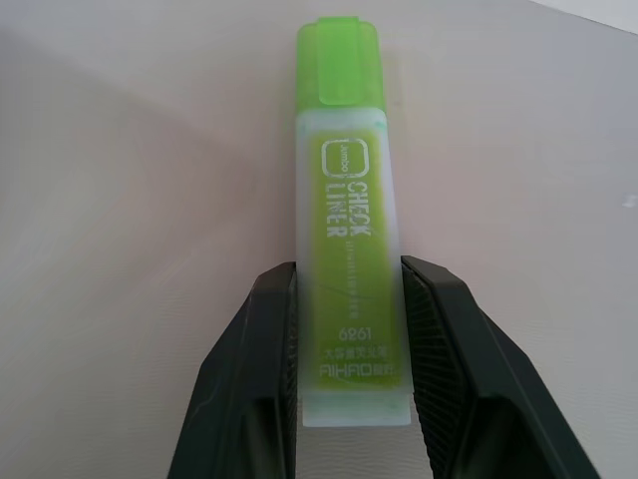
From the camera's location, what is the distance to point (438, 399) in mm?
66

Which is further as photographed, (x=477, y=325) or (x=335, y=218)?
(x=335, y=218)

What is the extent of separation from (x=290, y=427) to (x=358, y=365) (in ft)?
0.07

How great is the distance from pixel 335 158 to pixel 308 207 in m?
0.01

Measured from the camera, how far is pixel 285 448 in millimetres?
64

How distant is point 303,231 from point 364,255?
1.5 centimetres

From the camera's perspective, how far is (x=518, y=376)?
6.0 cm

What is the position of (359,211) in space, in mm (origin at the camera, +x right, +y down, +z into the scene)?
(10, -6, 89)

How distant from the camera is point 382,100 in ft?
0.33

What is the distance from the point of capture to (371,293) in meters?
0.08

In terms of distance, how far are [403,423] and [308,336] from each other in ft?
0.09

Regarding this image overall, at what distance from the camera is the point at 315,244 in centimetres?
8.8

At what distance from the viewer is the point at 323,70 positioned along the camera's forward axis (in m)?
0.10

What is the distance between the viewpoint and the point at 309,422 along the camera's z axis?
83 millimetres

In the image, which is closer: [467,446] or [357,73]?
[467,446]

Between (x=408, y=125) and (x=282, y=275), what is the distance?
2.64 inches

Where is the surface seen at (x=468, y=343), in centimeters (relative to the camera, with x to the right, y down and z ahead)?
(2.5, 1.7, 6.2)

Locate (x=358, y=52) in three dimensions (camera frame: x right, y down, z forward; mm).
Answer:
(12, -50, 104)

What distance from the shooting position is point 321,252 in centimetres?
8.7

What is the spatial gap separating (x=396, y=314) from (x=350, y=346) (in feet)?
0.04

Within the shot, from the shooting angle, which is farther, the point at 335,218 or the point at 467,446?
the point at 335,218
